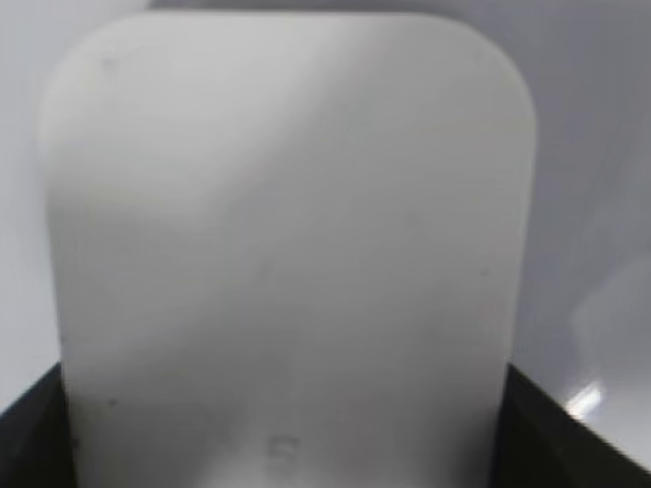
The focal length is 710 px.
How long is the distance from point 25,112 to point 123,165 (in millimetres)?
52

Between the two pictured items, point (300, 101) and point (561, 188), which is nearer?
point (300, 101)

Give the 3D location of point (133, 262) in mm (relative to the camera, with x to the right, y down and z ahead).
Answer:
(-24, 2, 89)

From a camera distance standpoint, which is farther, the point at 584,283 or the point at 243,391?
the point at 584,283

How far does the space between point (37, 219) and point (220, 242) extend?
62 mm

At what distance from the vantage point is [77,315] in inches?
3.59

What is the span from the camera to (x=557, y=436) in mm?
89

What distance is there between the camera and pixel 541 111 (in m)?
0.114

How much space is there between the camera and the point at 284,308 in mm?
92

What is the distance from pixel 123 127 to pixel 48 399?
40 millimetres

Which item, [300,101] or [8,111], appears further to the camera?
[8,111]

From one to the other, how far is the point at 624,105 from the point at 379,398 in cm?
5.8

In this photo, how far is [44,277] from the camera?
139 mm

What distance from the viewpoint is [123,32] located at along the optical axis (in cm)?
8.0

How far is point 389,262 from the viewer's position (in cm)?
9.0

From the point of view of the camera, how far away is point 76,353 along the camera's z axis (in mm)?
93

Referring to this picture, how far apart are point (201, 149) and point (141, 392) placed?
3.5 cm

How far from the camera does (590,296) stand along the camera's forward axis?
0.409 ft

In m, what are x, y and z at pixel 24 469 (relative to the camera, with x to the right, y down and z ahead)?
(-0.036, 0.027, 0.083)

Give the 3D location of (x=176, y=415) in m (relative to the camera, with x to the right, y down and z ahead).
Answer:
(-0.020, 0.023, 0.097)
